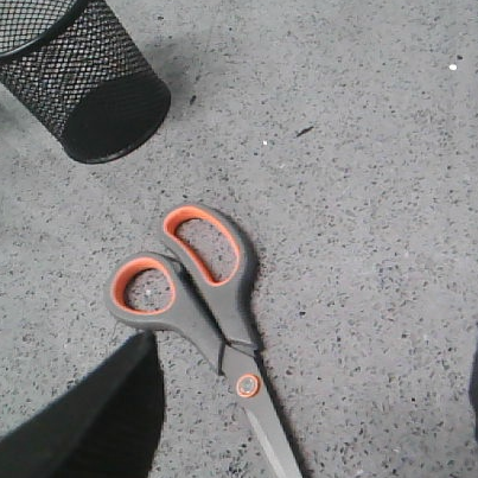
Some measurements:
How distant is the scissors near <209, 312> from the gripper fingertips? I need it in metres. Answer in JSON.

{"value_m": 0.187}

